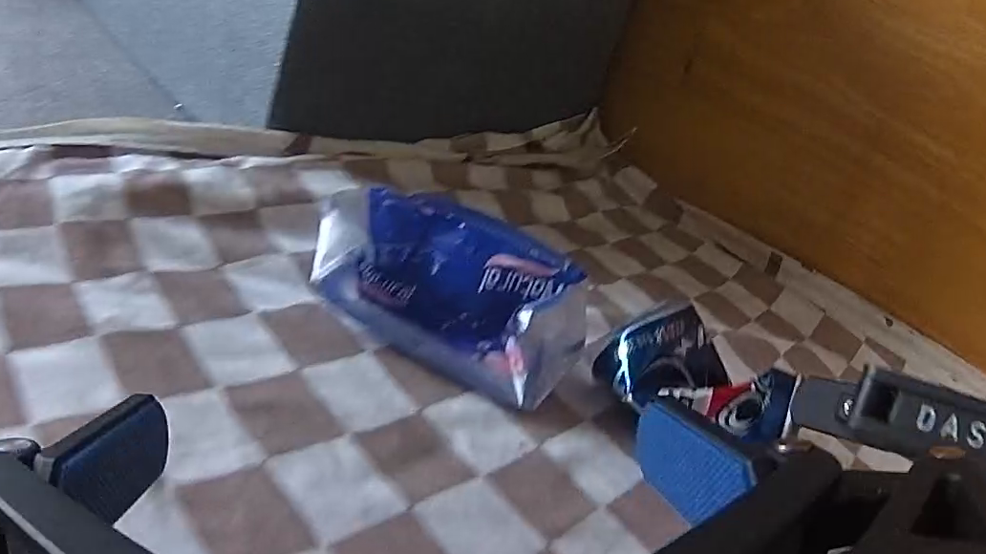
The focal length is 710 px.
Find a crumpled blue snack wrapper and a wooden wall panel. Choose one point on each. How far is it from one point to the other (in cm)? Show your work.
Crumpled blue snack wrapper: at (453, 299), depth ~ 33.5 cm
Wooden wall panel: at (883, 113), depth ~ 47.0 cm
Difference across the image ~ 38.2 cm
Depth difference = 47.0 - 33.5 = 13.5 cm
Distance = sqrt(difference across the image**2 + depth difference**2) = sqrt(38.2**2 + 13.5**2) = 40.5 cm
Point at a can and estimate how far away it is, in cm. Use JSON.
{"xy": [682, 366], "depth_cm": 31.5}
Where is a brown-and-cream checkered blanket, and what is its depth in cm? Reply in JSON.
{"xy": [233, 304], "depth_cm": 31.6}
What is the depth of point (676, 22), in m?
0.605
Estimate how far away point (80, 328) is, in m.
0.264
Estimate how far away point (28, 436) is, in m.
0.208
